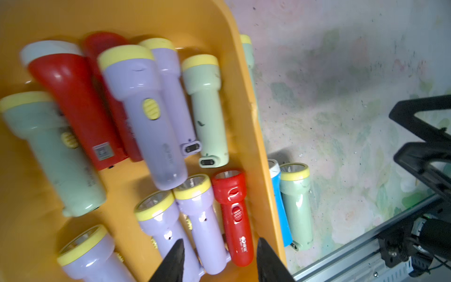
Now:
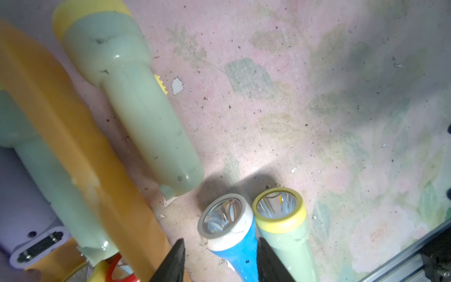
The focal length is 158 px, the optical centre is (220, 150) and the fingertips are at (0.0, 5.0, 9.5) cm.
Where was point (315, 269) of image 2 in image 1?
[311, 219]
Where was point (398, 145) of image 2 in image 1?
[363, 154]
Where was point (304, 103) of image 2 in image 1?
[310, 115]
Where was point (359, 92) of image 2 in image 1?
[342, 115]
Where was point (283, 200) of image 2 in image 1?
[294, 167]
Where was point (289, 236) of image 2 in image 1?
[299, 182]
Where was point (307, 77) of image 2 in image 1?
[314, 101]
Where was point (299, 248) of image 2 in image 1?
[304, 195]
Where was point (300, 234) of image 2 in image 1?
[305, 183]
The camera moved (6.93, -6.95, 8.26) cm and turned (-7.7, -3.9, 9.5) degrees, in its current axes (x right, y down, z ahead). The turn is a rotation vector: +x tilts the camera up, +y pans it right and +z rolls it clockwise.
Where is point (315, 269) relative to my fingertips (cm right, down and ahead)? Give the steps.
In image 1: (311, 219)
Lens distortion: small
With the camera's turn undone = (311, 219) rotated by (7.7, 3.9, -9.5) degrees = (330, 181)
Shift in y = 181 - 269 = -88 px
Pixels from centre = 181 - 150 = 31 px
Depth = (focal length × move down - pixels from centre × move ahead) / shift = (158 × (-6.95) - 31 × 8.26) / (-88) = (-1098.1 - 256.06) / (-88) = -1354.16 / (-88) = 15.4 cm
Right of the camera ≈ 9.2 cm
Down from the camera ≈ 10.8 cm
Offset = (right, down, depth) - fingertips = (9.2, 10.8, 15.4) - (0.0, 5.0, 9.5) = (9.2, 5.8, 5.9) cm
Between the fingers? no
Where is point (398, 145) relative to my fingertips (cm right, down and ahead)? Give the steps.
In image 1: (363, 154)
Lens distortion: small
With the camera's turn undone = (363, 154) rotated by (7.7, 3.9, -9.5) degrees = (383, 106)
Shift in y = 106 - 145 = -39 px
Pixels from centre = 106 - 150 = -44 px
Depth = (focal length × move down - pixels from centre × move ahead) / shift = (158 × (-6.95) - (-44) × 8.26) / (-39) = (-1098.1 - (-363.44)) / (-39) = -734.66 / (-39) = 18.8 cm
Right of the camera = (x - centre x) × depth / focal length = (398 - 220) × 18.8 / 158 = 21.2 cm
Down from the camera = (y - centre y) × depth / focal length = (145 - 150) × 18.8 / 158 = -0.6 cm
Offset = (right, down, depth) - fingertips = (21.2, -0.6, 18.8) - (0.0, 5.0, 9.5) = (21.2, -5.6, 9.3) cm
Between the fingers? no
